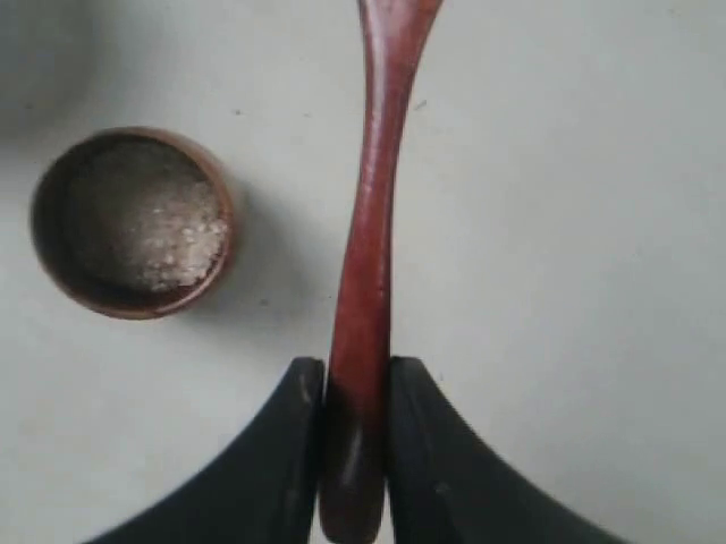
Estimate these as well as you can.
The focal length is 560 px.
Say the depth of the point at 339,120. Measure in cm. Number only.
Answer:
28.6
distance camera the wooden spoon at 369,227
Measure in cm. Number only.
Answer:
10.8
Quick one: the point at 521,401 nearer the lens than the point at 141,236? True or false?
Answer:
false
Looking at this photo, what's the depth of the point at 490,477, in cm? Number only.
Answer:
7.4
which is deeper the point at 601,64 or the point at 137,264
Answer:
point at 601,64
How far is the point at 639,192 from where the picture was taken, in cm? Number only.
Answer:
33.4
